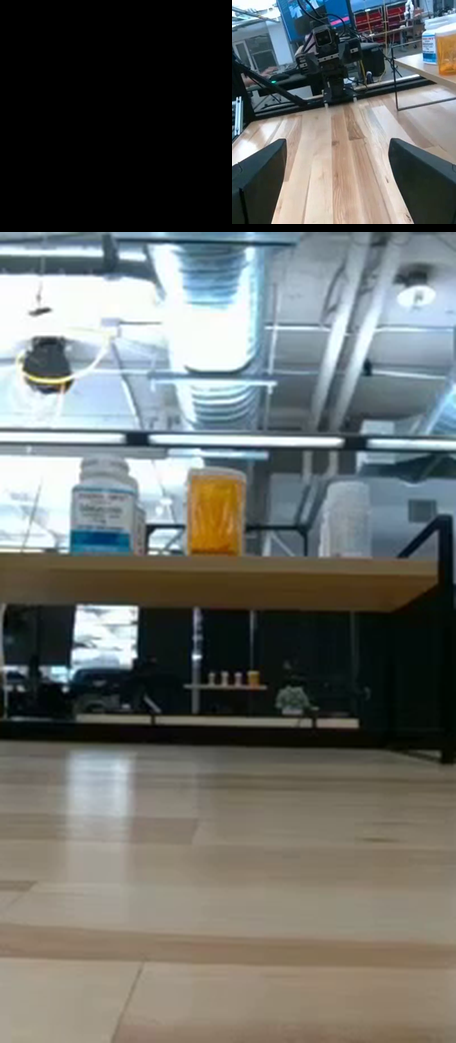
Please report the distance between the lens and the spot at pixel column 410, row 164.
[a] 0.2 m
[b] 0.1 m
[b] 0.1 m
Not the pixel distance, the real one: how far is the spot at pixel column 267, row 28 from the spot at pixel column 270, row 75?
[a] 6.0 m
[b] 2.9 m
[b] 2.9 m
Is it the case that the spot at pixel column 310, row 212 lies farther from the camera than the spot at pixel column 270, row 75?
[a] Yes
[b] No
[b] No
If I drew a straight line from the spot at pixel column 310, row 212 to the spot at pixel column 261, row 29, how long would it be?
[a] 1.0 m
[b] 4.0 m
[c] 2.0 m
[b] 4.0 m
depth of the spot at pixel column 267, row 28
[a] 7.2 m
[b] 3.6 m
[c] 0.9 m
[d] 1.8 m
[b] 3.6 m
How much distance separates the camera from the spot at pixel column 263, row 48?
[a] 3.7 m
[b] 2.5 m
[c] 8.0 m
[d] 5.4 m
[a] 3.7 m
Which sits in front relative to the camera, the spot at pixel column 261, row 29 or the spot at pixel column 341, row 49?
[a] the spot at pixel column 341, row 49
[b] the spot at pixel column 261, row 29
[a] the spot at pixel column 341, row 49
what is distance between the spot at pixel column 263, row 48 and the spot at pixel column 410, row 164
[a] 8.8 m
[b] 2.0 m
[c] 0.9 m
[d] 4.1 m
[d] 4.1 m
